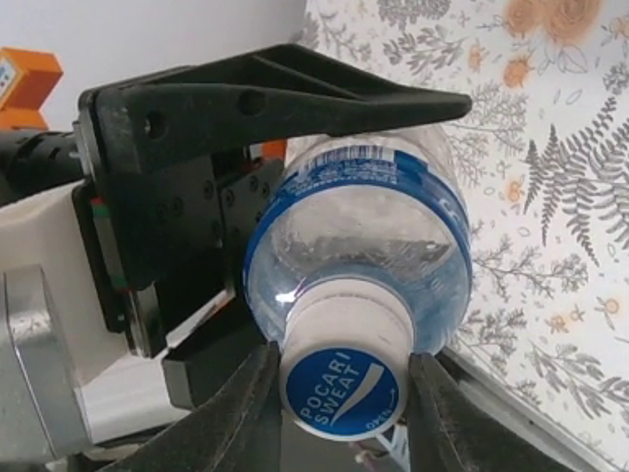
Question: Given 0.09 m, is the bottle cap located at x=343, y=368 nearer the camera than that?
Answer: No

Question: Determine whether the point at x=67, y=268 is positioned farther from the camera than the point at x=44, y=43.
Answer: No

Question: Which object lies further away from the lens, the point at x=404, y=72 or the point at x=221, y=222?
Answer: The point at x=404, y=72, by depth.

